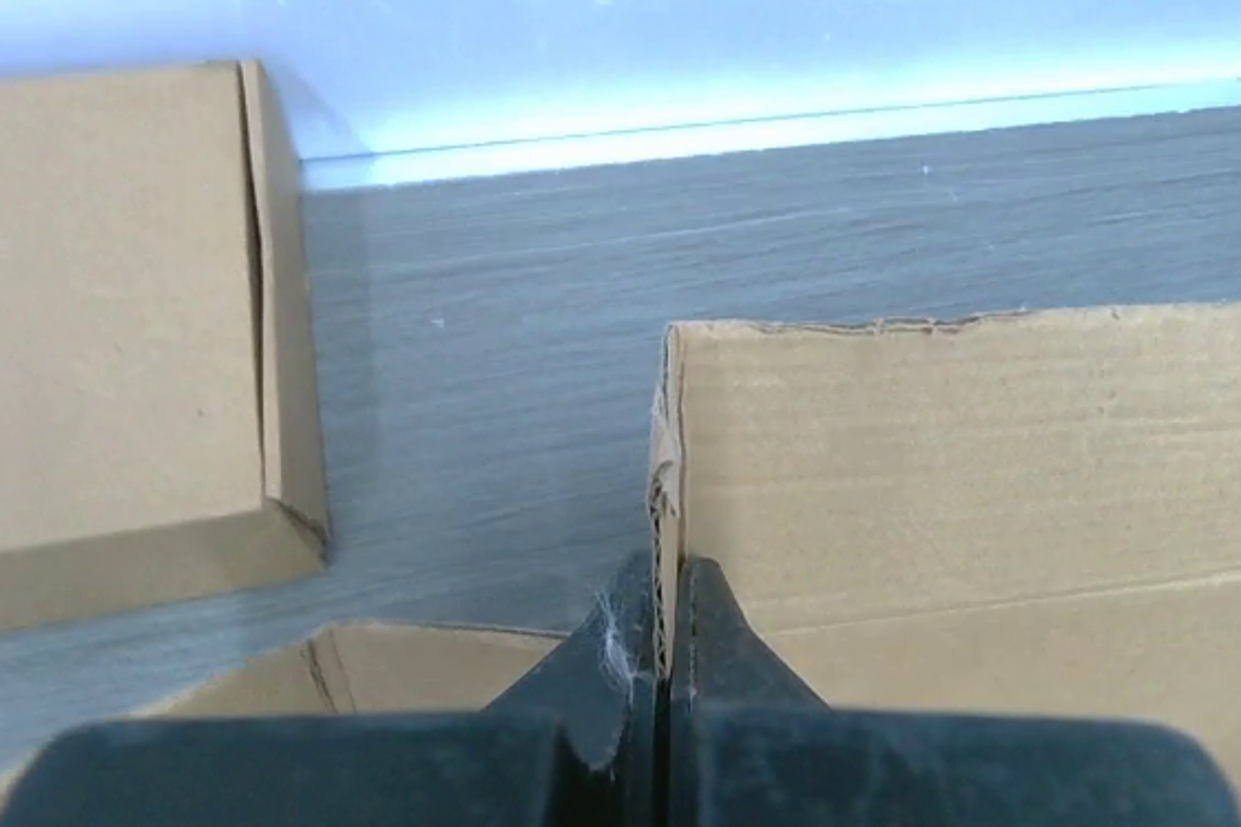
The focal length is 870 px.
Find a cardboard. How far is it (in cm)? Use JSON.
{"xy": [142, 449], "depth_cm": 27.9}
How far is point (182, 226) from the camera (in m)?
0.304
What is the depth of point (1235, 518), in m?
0.166
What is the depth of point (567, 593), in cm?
34.1
